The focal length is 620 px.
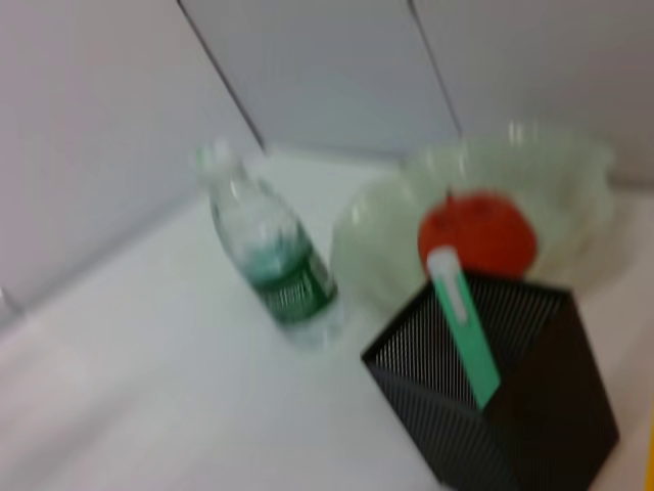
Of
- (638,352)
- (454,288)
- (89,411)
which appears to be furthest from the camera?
(89,411)

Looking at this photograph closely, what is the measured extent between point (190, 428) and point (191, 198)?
1.475 feet

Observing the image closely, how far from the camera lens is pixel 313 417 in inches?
16.72

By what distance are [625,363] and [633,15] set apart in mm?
224

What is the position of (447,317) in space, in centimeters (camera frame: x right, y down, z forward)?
(5.6, 3.5, 30.6)

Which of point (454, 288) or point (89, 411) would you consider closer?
point (454, 288)

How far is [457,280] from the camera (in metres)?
0.30

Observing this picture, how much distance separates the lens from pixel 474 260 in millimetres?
426

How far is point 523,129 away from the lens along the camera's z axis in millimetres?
518

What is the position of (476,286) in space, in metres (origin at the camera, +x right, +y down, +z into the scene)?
(0.072, 0.020, 0.312)

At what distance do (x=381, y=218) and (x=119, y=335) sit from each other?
0.30 m

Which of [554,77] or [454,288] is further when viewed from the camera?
[554,77]

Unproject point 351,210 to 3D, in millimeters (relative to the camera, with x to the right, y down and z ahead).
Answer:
(15, -31, 526)

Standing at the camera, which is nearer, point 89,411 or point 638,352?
point 638,352

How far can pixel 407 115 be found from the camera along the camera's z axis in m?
0.64

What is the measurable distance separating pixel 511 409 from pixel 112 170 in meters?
0.71

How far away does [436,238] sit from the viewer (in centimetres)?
45.0

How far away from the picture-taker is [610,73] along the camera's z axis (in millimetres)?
445

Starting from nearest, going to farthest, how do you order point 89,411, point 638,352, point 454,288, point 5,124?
point 454,288 → point 638,352 → point 89,411 → point 5,124

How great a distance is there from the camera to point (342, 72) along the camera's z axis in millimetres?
673

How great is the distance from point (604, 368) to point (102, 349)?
473 millimetres

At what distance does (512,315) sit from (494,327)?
2.1cm

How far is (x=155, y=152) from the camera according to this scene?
0.85 m
